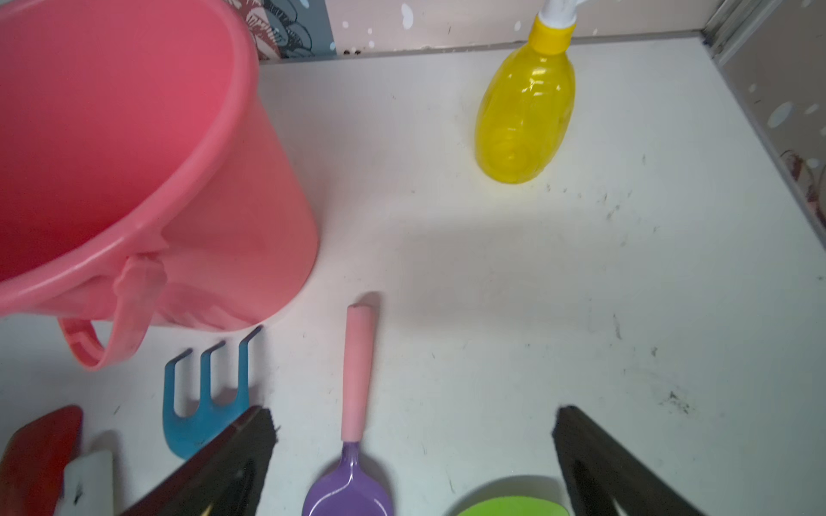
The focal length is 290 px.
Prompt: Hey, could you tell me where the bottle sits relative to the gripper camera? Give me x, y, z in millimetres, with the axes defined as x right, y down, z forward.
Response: (97, -118, 250)

